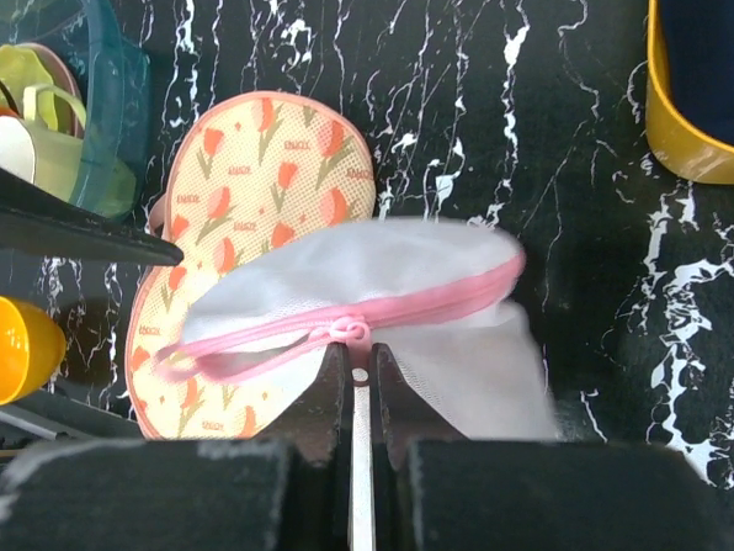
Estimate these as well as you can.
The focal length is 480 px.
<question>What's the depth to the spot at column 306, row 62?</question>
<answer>The spot at column 306, row 62 sits about 418mm away.</answer>
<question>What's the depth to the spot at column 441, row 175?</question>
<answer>The spot at column 441, row 175 sits about 365mm away.</answer>
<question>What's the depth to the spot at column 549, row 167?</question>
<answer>The spot at column 549, row 167 sits about 334mm away.</answer>
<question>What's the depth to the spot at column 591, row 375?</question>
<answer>The spot at column 591, row 375 sits about 317mm away.</answer>
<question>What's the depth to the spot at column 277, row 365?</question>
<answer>The spot at column 277, row 365 sits about 153mm away.</answer>
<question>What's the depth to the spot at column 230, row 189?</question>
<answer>The spot at column 230, row 189 sits about 407mm away.</answer>
